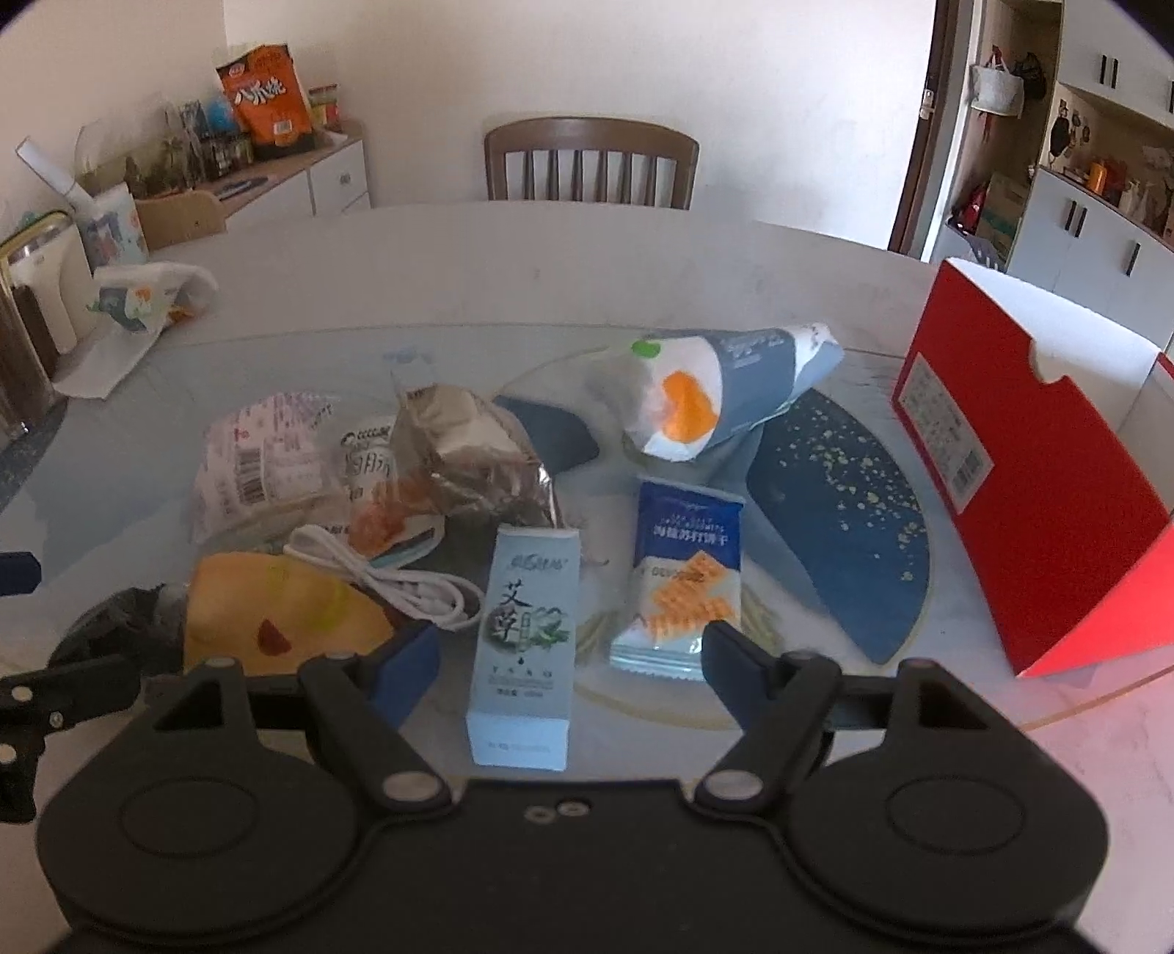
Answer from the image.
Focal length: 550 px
1. Which is further off, the foil wrapper or the pale blue carton? Return JSON.
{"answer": "foil wrapper"}
2. The pale blue carton width (millimeters)? A rough figure will do. Return JSON.
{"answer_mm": 30}
3. How far is it from the pale blue carton at pixel 523,671 over to the foil wrapper at pixel 483,465 (millimeters)? A rough figure will do. Return JSON.
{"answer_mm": 72}
4. What is the distance between the camera and the red box (millimeters)? A rough figure will do. Return JSON.
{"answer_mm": 176}
